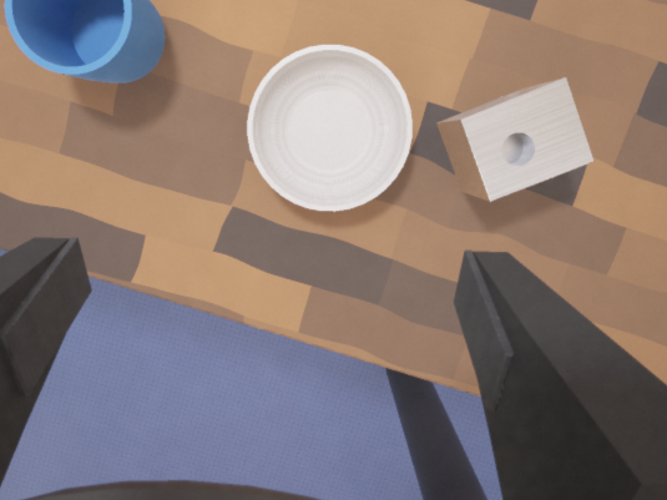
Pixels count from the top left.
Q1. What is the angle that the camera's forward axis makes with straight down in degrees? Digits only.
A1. 12

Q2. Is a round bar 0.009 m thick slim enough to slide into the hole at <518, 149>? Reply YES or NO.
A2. YES

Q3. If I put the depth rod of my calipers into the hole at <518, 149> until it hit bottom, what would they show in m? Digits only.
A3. 0.017

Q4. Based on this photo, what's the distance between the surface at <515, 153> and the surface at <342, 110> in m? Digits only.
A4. 0.112

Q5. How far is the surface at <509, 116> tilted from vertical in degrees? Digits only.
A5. 90

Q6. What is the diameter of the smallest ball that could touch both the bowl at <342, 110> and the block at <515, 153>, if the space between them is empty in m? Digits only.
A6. 0.022

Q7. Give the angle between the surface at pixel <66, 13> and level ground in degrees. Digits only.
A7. 86

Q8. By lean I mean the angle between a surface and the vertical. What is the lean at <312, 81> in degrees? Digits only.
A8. 50

